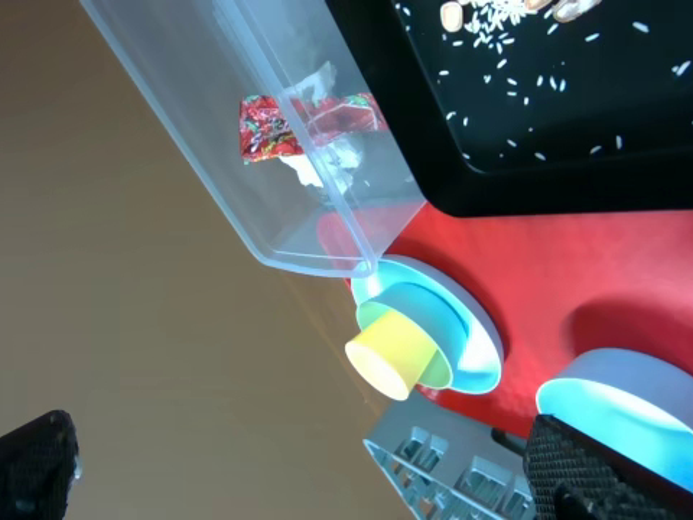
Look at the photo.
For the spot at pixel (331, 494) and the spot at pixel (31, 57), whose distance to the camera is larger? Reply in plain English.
The spot at pixel (331, 494), by depth.

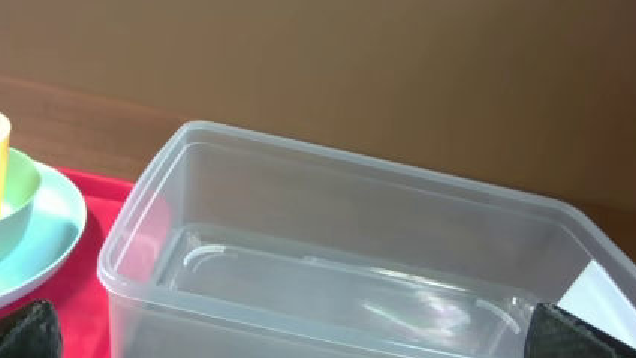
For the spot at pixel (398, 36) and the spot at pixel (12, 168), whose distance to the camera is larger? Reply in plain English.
The spot at pixel (398, 36), by depth.

